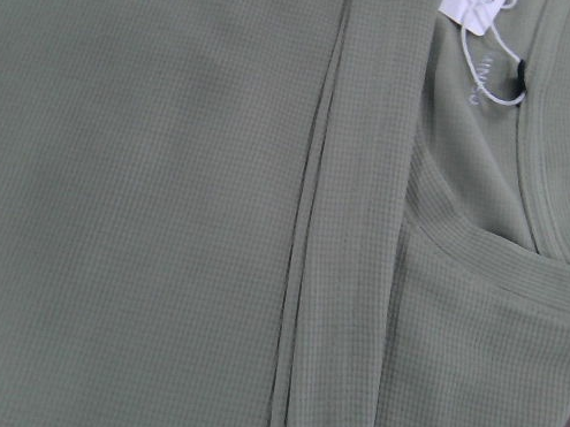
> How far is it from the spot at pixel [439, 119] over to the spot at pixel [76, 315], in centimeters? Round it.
16cm
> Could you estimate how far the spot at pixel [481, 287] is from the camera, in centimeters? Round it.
21cm
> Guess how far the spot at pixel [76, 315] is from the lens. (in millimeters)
194mm
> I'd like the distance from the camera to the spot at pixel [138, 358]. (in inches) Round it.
8in
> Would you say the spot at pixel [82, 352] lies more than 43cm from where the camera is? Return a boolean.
false
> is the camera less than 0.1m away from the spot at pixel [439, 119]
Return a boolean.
false
